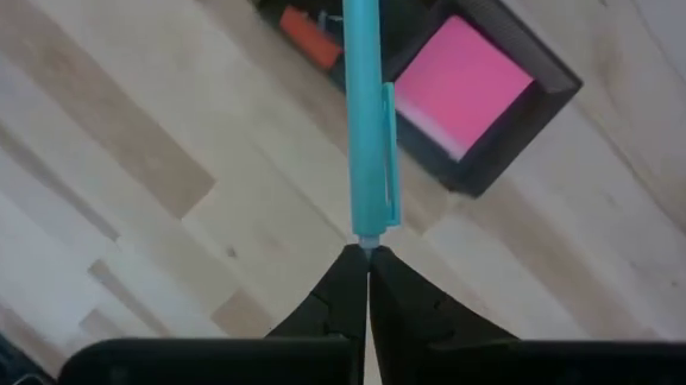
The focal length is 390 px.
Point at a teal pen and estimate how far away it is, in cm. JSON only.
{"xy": [363, 96], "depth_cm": 10.0}
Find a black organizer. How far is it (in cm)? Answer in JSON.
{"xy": [507, 127], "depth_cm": 28.7}
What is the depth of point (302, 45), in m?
0.282
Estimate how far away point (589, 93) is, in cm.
29.7
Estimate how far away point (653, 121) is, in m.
0.299
